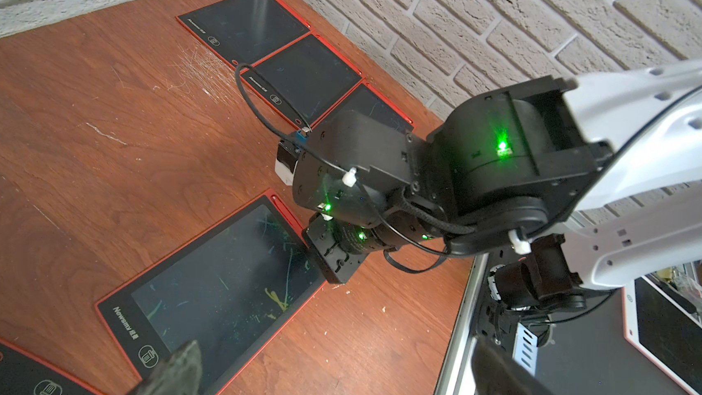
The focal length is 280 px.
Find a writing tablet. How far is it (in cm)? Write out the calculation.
Position in the image: (228, 287)
Edge pixels: (183, 245), (256, 354)
Apparent span = √((256 − 183)² + (354 − 245)²) = 131 px
Real span ≈ 14.1 cm
Depth = focal length × real span / apparent span = 280 × 14.1 / 131 = 30.1 cm
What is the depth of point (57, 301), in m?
0.264
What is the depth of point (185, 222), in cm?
33.3
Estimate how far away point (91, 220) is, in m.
0.301
